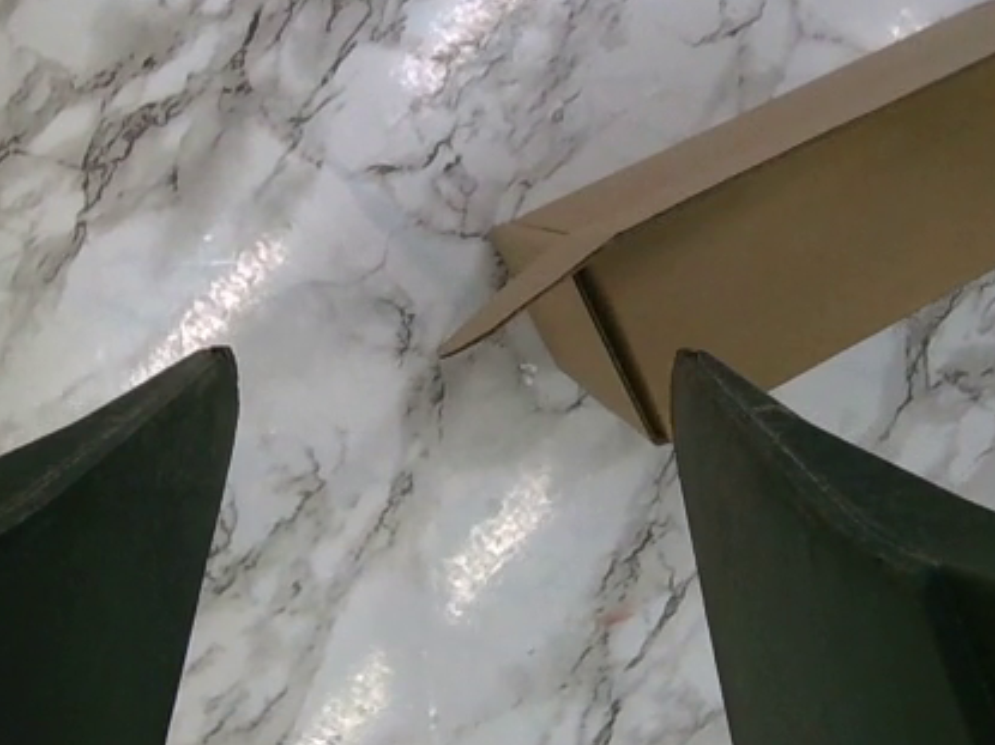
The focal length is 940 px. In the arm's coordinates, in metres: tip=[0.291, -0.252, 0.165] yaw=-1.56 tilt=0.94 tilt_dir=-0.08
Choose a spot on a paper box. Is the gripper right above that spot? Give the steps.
Paper box: pixel (917, 183)
Going straight down, the gripper lands at: (417, 339)
Error right in the picture ≈ 0.110 m
Error up in the picture ≈ 0.038 m
Picture right, in the arm's axes = (cos(yaw), sin(yaw)) = (cos(-1.56), sin(-1.56)) = (0.011, -1.000)
Picture up, in the arm's axes = (-sin(yaw), cos(yaw)) = (1.000, 0.011)
Move = error right * picture right + error up * picture up = 0.110 * (0.011, -1.000) + 0.038 * (1.000, 0.011) = (0.039, -0.110) m
Goal = tip + move = (0.291, -0.252) + (0.039, -0.110) = (0.330, -0.362) m
Distance to move = sqrt(0.039^2 + (-0.110)^2) = 0.117 m
Lined up (within 0.02 m)? 0.117 >= 0.02, so no
